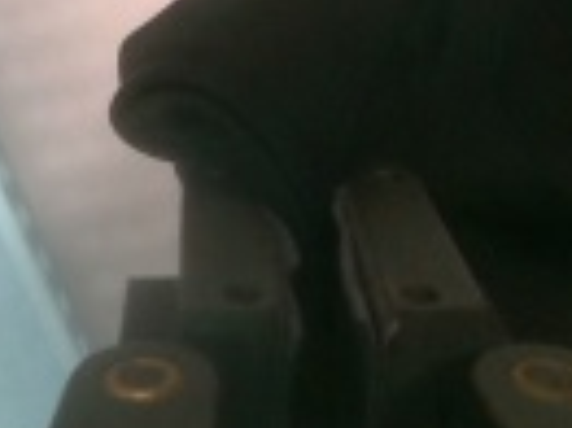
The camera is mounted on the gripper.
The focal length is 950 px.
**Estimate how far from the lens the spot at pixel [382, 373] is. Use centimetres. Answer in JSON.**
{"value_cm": 8.1}

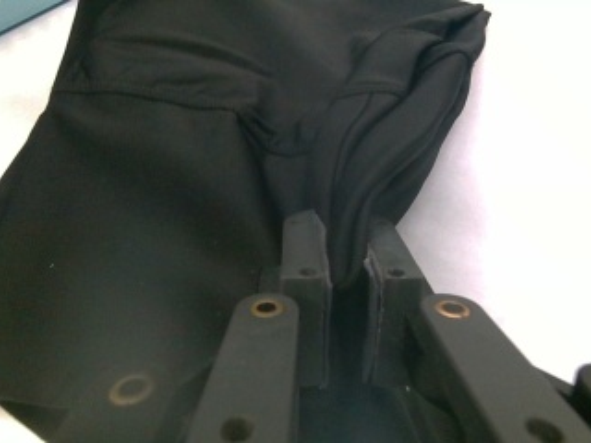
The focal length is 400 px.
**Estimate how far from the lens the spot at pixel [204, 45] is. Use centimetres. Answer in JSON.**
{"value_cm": 19.9}

